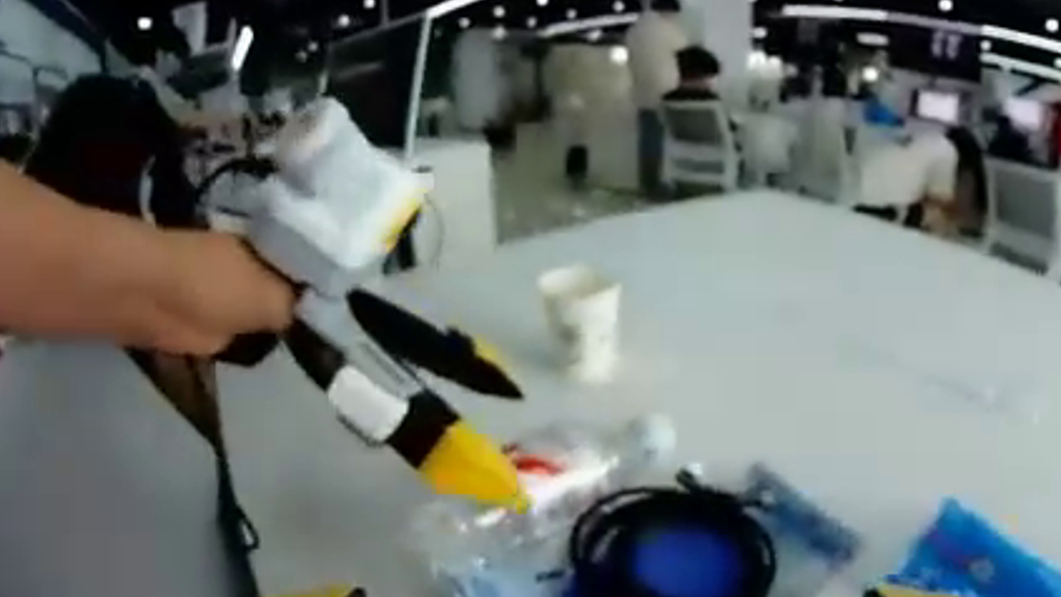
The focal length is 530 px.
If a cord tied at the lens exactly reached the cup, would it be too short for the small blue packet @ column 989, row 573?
No
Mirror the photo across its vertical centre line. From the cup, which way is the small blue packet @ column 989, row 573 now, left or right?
Left
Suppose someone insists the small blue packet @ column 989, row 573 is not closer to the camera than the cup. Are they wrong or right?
Wrong
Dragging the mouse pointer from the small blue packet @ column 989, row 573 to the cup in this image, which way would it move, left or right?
Left
